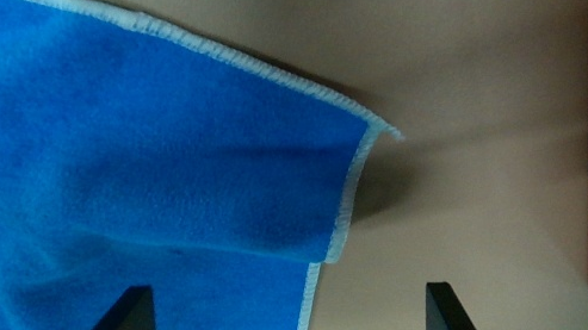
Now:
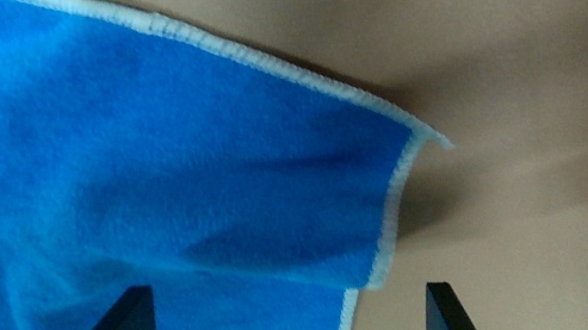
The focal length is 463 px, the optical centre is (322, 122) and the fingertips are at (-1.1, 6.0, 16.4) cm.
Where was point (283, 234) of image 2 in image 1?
[251, 213]
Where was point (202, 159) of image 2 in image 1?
[179, 145]
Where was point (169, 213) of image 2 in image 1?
[149, 193]
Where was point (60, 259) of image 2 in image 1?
[45, 234]
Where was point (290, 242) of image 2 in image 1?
[258, 220]
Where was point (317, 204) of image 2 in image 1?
[283, 187]
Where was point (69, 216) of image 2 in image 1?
[55, 194]
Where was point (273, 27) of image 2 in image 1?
[247, 28]
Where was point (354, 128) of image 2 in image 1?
[317, 120]
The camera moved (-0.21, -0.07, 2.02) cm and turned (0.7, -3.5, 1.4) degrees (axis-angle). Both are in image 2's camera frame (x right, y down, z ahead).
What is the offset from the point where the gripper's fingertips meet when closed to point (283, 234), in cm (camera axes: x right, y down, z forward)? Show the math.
In image 1: (251, 213)
Lens distortion: small
Without the rotation = (251, 213) rotated by (-0.7, 3.5, -1.4) degrees = (282, 220)
Shift in y = 220 - 234 = -14 px
Pixels from centre = 220 - 122 = 98 px
Depth = (focal length * move down - pixels from centre * move ahead) / shift = (463 * (-0.07) - 98 * 2.02) / (-14) = (-32.41 - 197.96) / (-14) = -230.37 / (-14) = 16.5 cm
Right of the camera = (x - centre x) * depth / focal length = (283 - 322) * 16.5 / 463 = -1.4 cm
Down from the camera = (y - centre y) * depth / focal length = (234 - 122) * 16.5 / 463 = 4.0 cm
Offset = (right, down, depth) - fingertips = (-1.4, 4.0, 16.5) - (-1.1, 6.0, 16.4) = (-0.3, -2.0, 0.1) cm
Would closing now pinch that exact spot? no
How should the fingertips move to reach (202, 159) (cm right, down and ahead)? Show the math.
In image 1: (179, 145)
Lens distortion: small
Without the rotation = (179, 145) rotated by (-0.7, 3.5, -1.4) degrees = (210, 153)
Shift in x = 210 - 202 = 8 px, too small to triangulate
Depth by eye: about 17.1 cm
Right of the camera = (x - centre x) * depth / focal length = (202 - 322) * 17.1 / 463 = -4.4 cm
Down from the camera = (y - centre y) * depth / focal length = (159 - 122) * 17.1 / 463 = 1.4 cm
Offset = (right, down, depth) - fingertips = (-4.4, 1.4, 17.1) - (-1.1, 6.0, 16.4) = (-3.3, -4.6, 0.7) cm
Would closing now pinch that exact spot? no
